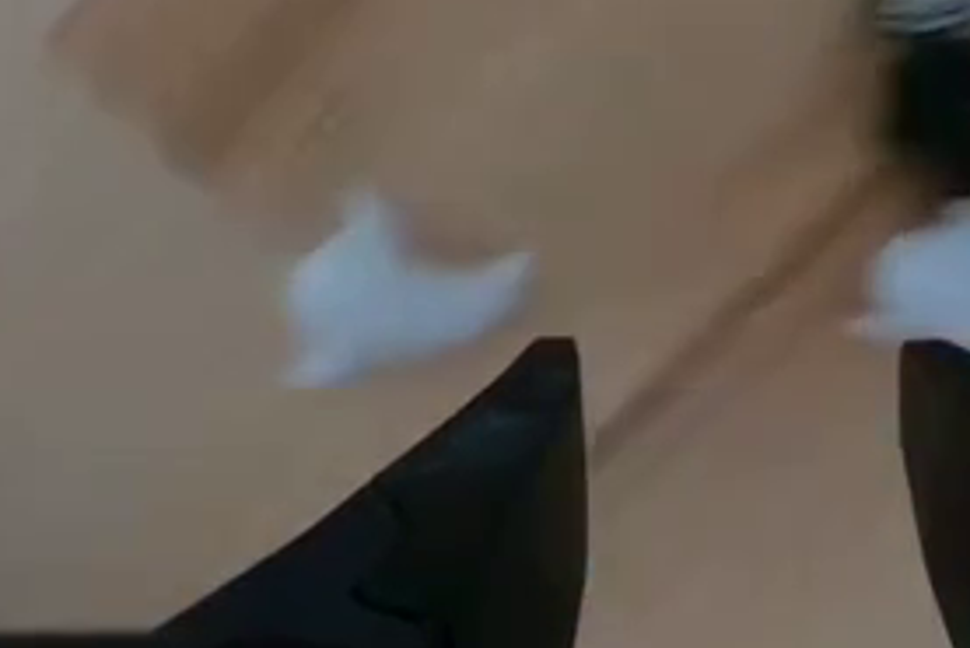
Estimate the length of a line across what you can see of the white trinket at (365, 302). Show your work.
True span ≈ 2.6 cm
Endpoints: (289, 273), (469, 341)
Span in the image = √((469 - 289)² + (341 - 273)²) = 192 px
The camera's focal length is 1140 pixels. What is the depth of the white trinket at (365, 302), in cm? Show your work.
Distance = focal length × true span / span in the image = 1140 × 2.6 / 192 = 15.4 cm
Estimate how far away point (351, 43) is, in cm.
15.3
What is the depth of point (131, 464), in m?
0.162
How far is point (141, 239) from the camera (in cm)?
15.7
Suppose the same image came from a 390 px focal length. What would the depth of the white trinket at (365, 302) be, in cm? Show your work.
Distance = focal length × true span / span in the image = 390 × 2.6 / 192 = 5.3 cm
